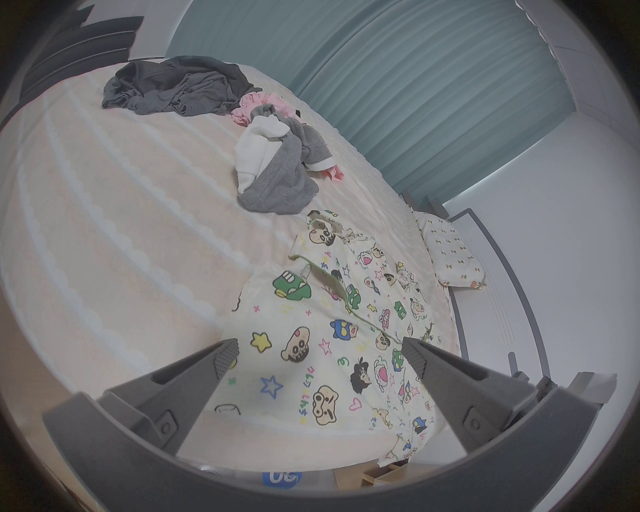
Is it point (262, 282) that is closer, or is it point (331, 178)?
point (262, 282)

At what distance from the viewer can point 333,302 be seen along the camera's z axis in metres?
0.242

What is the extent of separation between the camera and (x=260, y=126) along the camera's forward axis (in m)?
0.239

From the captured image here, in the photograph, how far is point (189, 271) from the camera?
0.160 metres

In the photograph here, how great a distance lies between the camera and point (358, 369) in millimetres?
240

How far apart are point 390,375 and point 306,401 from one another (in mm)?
198

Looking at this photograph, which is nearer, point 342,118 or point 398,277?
point 398,277

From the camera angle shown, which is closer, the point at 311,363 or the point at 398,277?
the point at 311,363

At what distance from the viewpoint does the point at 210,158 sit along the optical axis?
9.73 inches

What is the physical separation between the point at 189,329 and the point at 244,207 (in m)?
0.189

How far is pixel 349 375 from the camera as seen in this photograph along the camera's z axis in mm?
224

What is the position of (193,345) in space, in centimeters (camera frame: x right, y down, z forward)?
(-12.0, 8.6, 13.1)

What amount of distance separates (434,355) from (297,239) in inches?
9.38

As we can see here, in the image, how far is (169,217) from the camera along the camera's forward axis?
16.6cm

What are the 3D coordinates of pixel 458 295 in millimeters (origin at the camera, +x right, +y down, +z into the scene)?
(917, 260, 935)

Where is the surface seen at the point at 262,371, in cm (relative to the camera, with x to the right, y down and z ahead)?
(-5.9, 12.1, 15.5)

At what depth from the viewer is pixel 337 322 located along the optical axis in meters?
0.257

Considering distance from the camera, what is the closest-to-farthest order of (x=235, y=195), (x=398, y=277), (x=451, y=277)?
(x=235, y=195), (x=398, y=277), (x=451, y=277)

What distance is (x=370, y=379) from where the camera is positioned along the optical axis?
245 millimetres

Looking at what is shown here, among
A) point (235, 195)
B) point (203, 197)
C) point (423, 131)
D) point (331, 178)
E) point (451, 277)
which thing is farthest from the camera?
point (423, 131)

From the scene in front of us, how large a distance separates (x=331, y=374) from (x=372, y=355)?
0.333 ft

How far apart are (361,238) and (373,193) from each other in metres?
0.463

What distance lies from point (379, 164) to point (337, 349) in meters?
1.597
